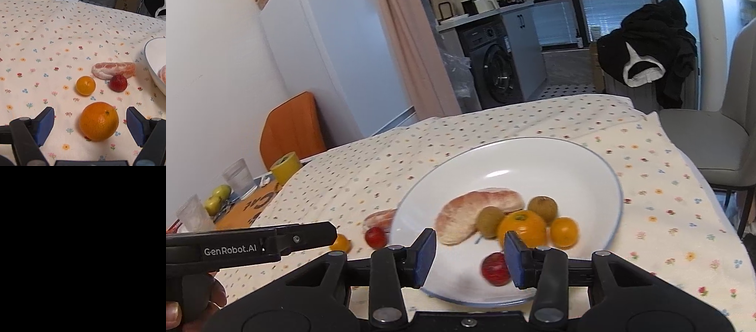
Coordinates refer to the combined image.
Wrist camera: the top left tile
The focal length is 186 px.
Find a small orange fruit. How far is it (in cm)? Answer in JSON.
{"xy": [85, 85], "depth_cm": 23.3}
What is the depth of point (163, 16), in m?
1.158
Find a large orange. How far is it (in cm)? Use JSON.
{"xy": [98, 120], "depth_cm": 17.6}
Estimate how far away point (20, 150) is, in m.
0.067
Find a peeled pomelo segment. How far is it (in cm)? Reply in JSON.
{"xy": [113, 70], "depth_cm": 26.8}
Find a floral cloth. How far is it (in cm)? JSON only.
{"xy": [5, 49], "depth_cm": 27.6}
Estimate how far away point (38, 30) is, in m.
0.333
